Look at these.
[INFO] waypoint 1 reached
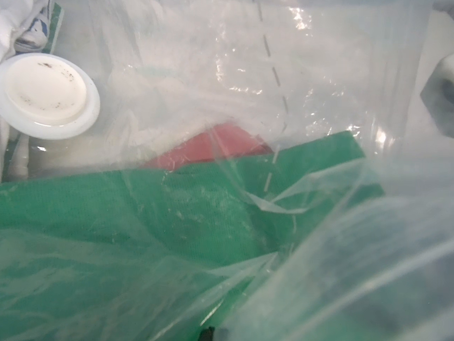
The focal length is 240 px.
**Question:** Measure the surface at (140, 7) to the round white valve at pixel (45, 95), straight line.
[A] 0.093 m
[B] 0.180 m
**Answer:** B

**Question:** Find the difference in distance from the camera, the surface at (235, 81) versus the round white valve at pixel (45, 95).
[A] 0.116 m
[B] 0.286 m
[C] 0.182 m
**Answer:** A

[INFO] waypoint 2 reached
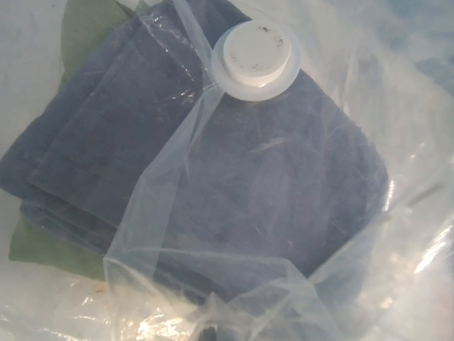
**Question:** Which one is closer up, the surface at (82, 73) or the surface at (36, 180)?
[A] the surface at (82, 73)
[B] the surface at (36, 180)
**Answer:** B

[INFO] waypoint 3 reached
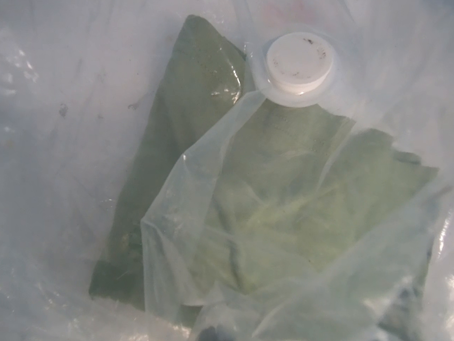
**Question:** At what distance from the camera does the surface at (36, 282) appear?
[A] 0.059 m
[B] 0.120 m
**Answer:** B

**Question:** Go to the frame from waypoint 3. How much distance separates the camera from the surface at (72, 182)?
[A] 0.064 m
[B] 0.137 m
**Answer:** B

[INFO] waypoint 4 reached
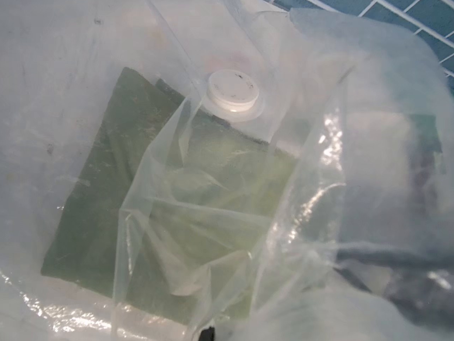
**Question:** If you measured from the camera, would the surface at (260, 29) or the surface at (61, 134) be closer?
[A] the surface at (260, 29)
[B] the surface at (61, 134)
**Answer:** B

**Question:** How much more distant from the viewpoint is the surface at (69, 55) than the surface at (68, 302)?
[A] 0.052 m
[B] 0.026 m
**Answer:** A

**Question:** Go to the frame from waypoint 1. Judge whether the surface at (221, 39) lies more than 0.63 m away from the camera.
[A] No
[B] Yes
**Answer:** A

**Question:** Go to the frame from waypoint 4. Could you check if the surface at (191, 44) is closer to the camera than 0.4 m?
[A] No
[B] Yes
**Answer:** B

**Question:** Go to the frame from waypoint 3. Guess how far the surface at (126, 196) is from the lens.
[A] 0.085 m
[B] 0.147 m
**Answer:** B

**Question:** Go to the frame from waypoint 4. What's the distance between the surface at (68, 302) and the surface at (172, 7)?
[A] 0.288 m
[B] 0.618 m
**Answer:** A

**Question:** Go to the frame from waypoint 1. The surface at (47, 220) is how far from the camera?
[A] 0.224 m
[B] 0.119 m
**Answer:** B

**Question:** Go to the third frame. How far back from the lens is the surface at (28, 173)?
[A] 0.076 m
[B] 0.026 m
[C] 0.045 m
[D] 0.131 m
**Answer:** D

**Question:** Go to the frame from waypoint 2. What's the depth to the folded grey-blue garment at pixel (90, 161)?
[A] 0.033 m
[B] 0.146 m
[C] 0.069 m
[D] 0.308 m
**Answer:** B

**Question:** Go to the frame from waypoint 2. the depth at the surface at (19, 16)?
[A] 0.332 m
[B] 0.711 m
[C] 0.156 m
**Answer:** C

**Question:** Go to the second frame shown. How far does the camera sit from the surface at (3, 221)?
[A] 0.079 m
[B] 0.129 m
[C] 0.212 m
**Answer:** B

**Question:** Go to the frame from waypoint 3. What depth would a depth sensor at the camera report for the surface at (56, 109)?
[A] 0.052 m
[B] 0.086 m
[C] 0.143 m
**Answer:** C

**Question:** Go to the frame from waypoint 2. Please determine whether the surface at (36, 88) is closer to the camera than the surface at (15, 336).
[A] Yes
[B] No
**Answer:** B

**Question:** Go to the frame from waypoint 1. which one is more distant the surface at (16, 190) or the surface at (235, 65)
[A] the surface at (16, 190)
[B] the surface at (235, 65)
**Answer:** B

